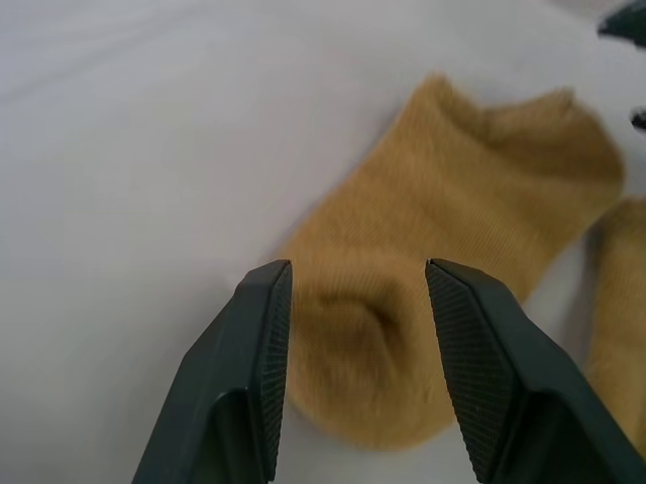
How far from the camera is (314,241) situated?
0.456ft

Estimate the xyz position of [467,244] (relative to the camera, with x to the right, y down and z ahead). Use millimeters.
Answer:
(58, 0, 159)

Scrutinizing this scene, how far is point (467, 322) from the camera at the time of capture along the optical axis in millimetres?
74

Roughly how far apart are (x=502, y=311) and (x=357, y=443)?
0.168 feet

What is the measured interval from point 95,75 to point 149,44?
0.029 m

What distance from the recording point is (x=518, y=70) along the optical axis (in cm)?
21.4

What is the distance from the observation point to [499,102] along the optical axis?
7.77 inches

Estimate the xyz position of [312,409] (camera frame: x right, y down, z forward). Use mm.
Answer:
(-3, 43, 104)

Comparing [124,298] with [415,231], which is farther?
[415,231]

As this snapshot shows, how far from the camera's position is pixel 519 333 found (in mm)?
65

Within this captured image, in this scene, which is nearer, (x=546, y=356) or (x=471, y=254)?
(x=546, y=356)

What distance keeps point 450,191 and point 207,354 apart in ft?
0.392

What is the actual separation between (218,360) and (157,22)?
17.6 centimetres

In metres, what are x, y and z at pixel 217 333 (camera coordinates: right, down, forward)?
(-0.018, 0.016, 0.069)

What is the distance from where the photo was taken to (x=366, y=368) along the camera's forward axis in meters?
0.111

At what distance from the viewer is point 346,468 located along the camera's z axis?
0.284ft

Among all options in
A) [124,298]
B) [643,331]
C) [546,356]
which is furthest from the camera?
[643,331]

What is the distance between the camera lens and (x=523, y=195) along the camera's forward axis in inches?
6.43

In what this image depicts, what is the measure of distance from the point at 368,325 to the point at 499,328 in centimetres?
5.5

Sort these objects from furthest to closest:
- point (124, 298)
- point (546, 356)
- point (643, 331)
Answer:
point (643, 331) → point (124, 298) → point (546, 356)

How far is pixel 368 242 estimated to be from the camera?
0.469 feet

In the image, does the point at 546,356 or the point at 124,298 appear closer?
the point at 546,356
